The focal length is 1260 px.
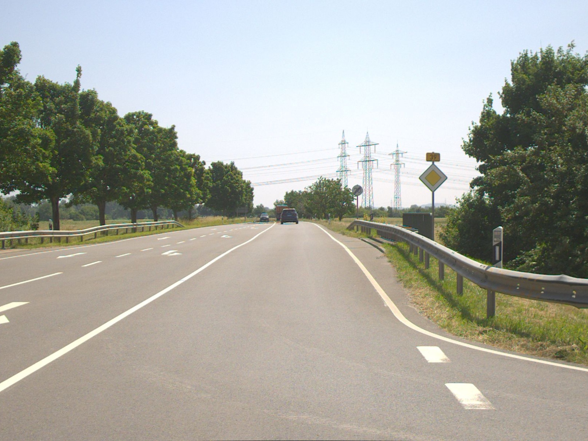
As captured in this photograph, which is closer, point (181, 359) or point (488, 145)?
point (181, 359)

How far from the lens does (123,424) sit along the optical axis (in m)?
9.06

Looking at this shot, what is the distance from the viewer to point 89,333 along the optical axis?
15.5 m

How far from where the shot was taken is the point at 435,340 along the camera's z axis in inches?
593

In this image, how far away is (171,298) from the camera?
2139cm

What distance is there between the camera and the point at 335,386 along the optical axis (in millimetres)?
11107

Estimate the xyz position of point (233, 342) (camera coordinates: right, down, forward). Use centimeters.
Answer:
(-71, 141, 1472)

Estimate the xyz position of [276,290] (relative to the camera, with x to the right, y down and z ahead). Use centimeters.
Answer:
(-32, 129, 2320)

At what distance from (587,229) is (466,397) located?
2668 cm

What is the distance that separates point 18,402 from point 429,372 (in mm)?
4050

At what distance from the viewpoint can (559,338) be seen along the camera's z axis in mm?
14132

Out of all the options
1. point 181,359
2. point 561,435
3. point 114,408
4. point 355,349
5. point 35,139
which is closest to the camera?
point 561,435

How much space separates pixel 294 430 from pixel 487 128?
1891 inches

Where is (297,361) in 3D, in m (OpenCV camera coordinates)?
(0.04, 1.43, 12.89)

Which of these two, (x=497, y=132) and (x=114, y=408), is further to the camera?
(x=497, y=132)

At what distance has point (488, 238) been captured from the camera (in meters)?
56.3

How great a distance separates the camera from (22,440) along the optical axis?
844 centimetres

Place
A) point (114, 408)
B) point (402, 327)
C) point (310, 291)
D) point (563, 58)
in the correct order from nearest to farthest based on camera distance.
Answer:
point (114, 408) → point (402, 327) → point (310, 291) → point (563, 58)

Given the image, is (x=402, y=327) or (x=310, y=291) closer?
(x=402, y=327)

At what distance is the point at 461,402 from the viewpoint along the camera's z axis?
33.3ft

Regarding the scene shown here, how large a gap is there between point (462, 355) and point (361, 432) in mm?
5073

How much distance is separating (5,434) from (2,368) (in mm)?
3641

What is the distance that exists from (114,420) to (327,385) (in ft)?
8.37
